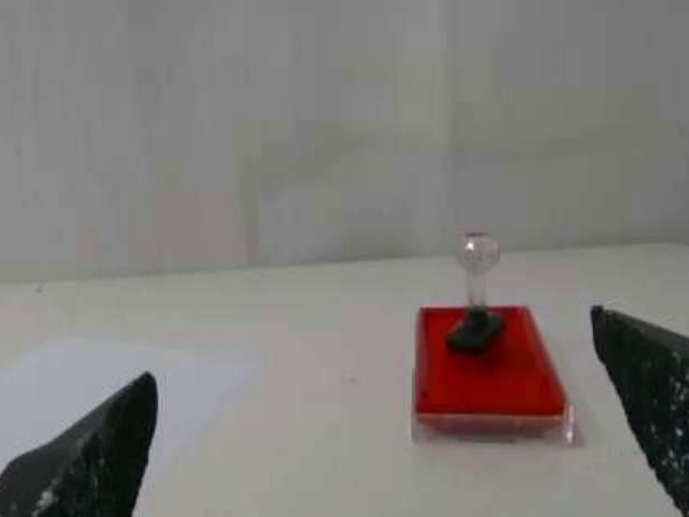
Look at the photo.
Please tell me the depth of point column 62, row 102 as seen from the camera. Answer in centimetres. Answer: 58.8 centimetres
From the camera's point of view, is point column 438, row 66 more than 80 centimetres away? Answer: nope
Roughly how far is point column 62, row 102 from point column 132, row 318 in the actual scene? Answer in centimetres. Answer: 21.2 centimetres
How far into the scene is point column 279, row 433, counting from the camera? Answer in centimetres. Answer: 33.8 centimetres
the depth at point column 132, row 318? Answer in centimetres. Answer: 52.0 centimetres
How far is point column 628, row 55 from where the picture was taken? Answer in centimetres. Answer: 55.0 centimetres
